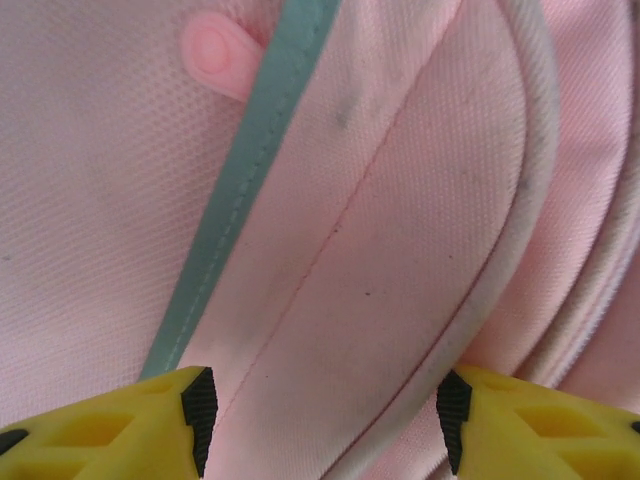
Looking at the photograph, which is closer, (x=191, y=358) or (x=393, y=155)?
(x=393, y=155)

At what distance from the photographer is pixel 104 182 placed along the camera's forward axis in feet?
0.30

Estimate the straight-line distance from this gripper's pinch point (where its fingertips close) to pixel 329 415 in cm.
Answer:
0.9

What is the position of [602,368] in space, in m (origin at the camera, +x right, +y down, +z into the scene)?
(0.062, 0.028, 0.085)

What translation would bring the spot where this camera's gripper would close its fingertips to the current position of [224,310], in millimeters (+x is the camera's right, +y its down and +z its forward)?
(-26, -17, 5)

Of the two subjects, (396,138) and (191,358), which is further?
(191,358)

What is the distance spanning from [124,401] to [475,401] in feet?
0.22

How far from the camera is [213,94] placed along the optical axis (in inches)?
3.15

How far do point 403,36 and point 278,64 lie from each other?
0.077ft

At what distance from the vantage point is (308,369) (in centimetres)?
9.4

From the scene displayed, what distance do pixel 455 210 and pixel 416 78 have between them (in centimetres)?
2.6

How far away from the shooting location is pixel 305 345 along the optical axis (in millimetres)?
93

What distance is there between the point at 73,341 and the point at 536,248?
0.12m

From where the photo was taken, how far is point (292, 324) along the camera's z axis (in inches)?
3.65

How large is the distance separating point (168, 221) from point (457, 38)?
0.07m

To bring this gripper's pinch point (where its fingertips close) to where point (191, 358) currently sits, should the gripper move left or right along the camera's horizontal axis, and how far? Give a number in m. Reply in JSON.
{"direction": "left", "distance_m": 0.037}

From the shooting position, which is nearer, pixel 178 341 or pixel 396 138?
pixel 396 138

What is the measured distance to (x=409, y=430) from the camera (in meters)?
0.10

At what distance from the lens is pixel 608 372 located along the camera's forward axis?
0.09 metres

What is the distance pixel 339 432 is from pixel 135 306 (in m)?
0.06

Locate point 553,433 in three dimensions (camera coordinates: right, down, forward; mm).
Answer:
(42, 35, 70)

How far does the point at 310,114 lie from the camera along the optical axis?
0.08 meters

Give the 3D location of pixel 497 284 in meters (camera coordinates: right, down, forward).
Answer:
(0.036, 0.009, 0.079)

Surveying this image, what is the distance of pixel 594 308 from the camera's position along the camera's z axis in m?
0.08
